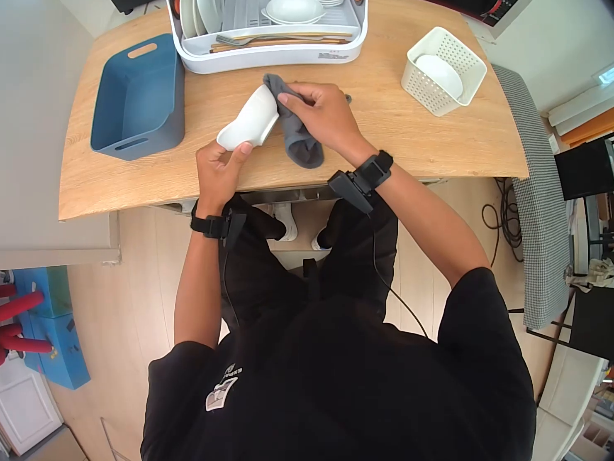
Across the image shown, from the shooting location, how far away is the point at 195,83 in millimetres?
426

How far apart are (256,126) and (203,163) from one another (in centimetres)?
9.8

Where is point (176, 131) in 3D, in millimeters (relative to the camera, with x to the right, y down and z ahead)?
(-235, -184, 399)

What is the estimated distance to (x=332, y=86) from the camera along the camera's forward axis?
306 mm

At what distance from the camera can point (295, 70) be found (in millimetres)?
451

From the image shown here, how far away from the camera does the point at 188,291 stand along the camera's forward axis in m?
0.358

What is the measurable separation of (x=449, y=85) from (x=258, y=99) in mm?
404

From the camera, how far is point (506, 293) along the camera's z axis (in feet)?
4.177

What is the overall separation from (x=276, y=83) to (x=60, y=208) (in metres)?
0.547

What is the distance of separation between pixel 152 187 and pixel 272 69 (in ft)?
1.111

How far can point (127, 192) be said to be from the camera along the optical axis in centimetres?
40.6

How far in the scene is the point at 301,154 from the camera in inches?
15.39

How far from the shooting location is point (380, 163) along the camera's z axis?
0.305 meters

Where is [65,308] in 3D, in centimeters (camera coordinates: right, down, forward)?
(-145.3, 48.1, 97.1)

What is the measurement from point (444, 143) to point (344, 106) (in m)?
0.273

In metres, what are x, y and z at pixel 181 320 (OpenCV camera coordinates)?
(-0.196, 0.144, 0.352)

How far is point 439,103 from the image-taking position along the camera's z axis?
1.358 ft
